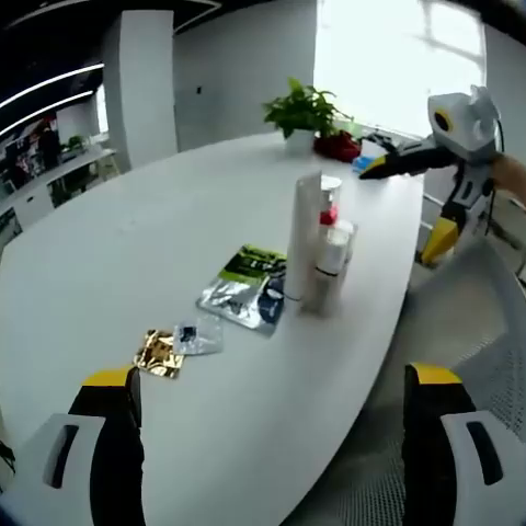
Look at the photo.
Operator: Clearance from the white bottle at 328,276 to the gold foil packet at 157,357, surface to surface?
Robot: 7 inches
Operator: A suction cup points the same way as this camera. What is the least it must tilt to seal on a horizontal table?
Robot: 50°
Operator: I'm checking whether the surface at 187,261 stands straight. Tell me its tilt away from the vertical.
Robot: 90°
